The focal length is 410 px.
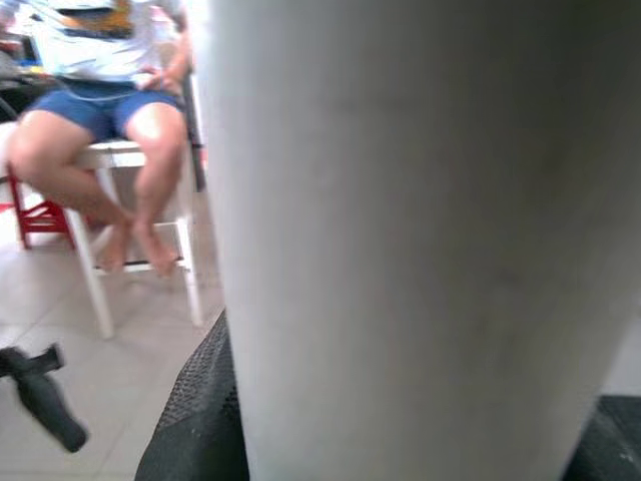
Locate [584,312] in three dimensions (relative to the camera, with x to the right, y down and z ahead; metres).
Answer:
(0.037, 0.011, 0.056)

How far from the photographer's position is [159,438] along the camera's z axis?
2.44 inches

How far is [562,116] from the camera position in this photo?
0.048 m

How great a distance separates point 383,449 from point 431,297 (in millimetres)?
27

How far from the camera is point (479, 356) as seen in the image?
5.7 centimetres

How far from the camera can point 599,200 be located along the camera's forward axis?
0.052 meters

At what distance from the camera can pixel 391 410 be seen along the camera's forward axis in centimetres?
6.1

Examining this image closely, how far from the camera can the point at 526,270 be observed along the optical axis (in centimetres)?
5.4

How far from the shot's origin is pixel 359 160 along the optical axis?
5.1cm

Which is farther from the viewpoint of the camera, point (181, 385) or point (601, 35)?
point (181, 385)

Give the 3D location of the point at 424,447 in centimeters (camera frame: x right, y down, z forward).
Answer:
(1.6, 3.3, 6.3)

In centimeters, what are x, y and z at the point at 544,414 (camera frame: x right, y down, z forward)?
(3.4, 2.7, 6.1)

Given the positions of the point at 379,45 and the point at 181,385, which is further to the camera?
the point at 181,385

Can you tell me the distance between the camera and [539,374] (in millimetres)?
58

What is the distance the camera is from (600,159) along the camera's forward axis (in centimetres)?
5.0

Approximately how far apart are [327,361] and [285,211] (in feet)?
0.075

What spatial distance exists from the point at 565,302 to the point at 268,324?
4.2 cm

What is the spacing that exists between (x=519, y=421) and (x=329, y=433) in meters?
0.029

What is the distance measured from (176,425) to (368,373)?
0.031m

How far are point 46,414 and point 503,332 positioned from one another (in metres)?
0.271
